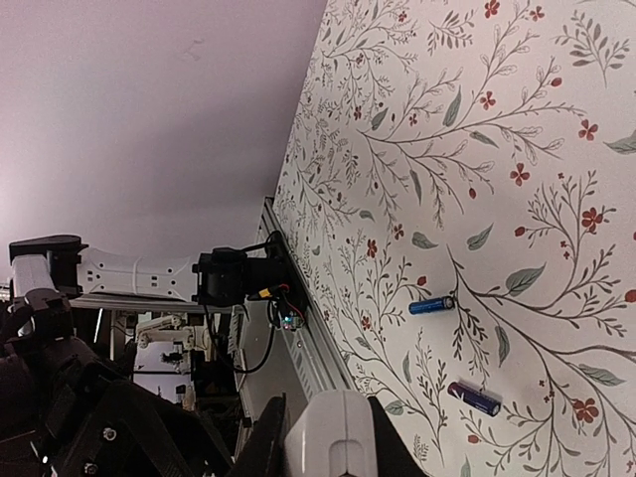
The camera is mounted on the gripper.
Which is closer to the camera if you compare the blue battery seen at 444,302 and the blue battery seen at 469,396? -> blue battery seen at 469,396
